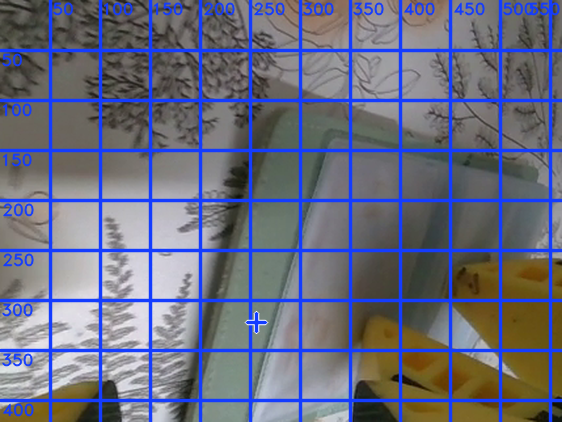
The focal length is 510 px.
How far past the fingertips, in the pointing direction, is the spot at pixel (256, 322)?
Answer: 4.9 cm
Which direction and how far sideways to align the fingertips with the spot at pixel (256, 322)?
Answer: 0.6 cm to the right
